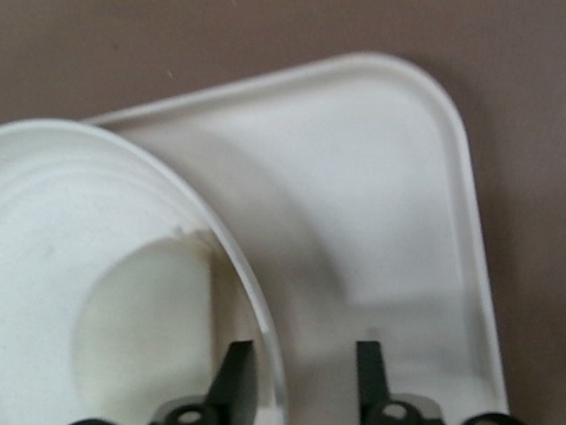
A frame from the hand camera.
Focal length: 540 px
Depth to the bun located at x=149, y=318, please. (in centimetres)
20.2 cm

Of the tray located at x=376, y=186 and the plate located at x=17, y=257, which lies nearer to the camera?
The tray

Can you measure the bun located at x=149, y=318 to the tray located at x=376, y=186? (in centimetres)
9.5 cm

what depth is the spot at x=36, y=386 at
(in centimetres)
23.0 cm

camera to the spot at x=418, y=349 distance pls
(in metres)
0.177 m

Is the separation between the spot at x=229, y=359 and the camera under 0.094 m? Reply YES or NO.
NO

